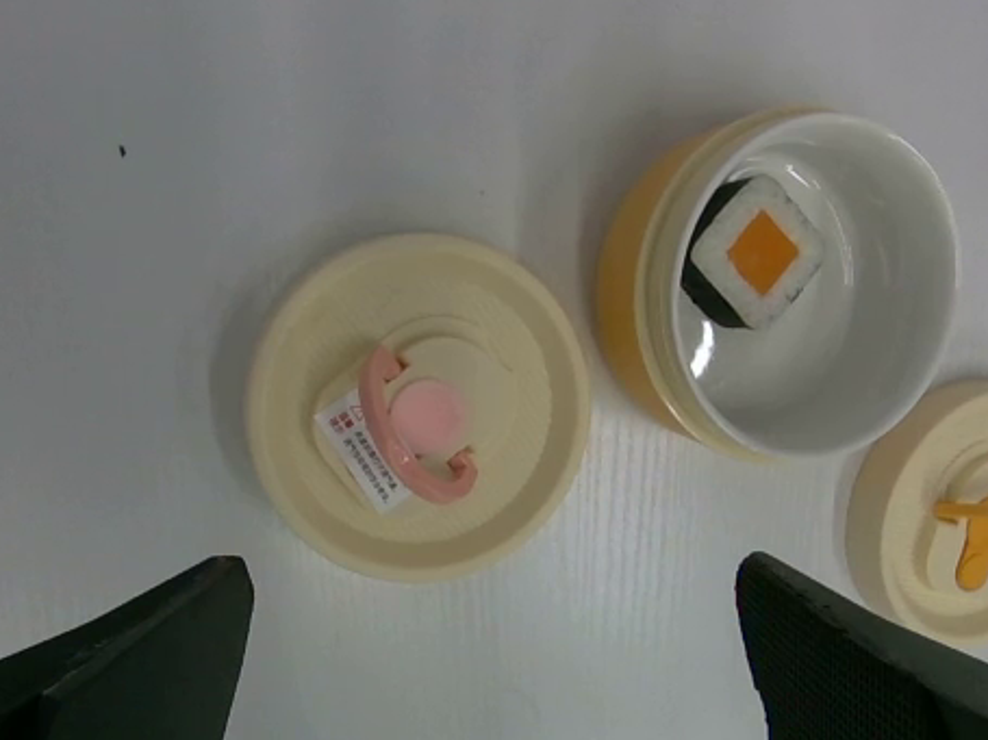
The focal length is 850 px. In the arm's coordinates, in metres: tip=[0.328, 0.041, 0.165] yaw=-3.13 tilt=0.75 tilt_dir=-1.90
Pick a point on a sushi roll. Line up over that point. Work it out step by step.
Sushi roll: at (756, 250)
Going straight down, the gripper lands at: (385, 473)
Error right in the image ≈ 0.126 m
Error up in the image ≈ 0.067 m
Image right, in the arm's axes = (cos(yaw), sin(yaw)) = (cos(-3.13), sin(-3.13)) = (-1.000, -0.012)
Image up, in the arm's axes = (-sin(yaw), cos(yaw)) = (0.012, -1.000)
Move = error right * image right + error up * image up = 0.126 * (-1.000, -0.012) + 0.067 * (0.012, -1.000) = (-0.125, -0.069) m
New position = tip + move = (0.328, 0.041) + (-0.125, -0.069) = (0.203, -0.028) m
Distance to move = sqrt((-0.125)^2 + (-0.069)^2) = 0.143 m
Lined up before moving (within 0.02 m)? 0.143 >= 0.02, so no
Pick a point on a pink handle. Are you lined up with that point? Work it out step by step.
Pink handle: at (378, 370)
Going straight down, the gripper lands at: (385, 473)
Error right in the image ≈ 0.001 m
Error up in the image ≈ 0.030 m
Image right, in the arm's axes = (cos(yaw), sin(yaw)) = (cos(-3.13), sin(-3.13)) = (-1.000, -0.012)
Image up, in the arm's axes = (-sin(yaw), cos(yaw)) = (0.012, -1.000)
Move = error right * image right + error up * image up = 0.001 * (-1.000, -0.012) + 0.030 * (0.012, -1.000) = (-0.001, -0.030) m
New position = tip + move = (0.328, 0.041) + (-0.001, -0.030) = (0.327, 0.011) m
Distance to move = sqrt((-0.001)^2 + (-0.030)^2) = 0.030 m
Lined up (within 0.02 m)? 0.030 >= 0.02, so no
